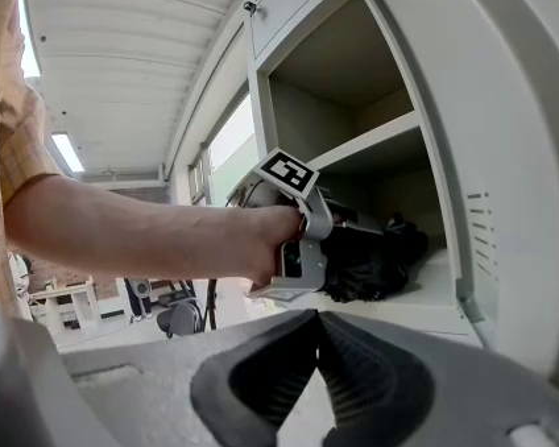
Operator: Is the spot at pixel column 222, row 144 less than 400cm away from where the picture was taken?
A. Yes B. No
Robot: A.
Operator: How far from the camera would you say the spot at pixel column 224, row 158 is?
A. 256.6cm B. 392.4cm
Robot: A.
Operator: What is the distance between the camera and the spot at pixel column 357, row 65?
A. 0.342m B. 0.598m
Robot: A.
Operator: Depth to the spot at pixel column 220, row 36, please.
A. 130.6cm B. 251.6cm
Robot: A.
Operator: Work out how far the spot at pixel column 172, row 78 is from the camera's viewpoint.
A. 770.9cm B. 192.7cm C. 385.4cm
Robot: B.
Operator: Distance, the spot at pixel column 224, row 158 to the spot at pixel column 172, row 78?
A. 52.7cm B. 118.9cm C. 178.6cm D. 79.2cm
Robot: B.
